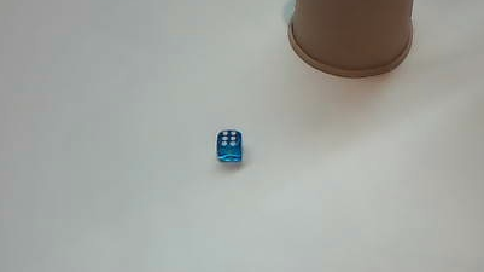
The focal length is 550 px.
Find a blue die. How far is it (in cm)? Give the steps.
Location: (228, 138)
Opposite edges: (229, 129), (229, 162)
Size in pixels = 162 − 129 = 33 px
True size ≈ 1.6 cm
Depth = focal length × true size / size in pixels = 550 × 1.6 / 33 = 26.7 cm
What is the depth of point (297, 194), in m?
0.260
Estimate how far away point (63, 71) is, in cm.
29.7
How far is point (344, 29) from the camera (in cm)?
28.5
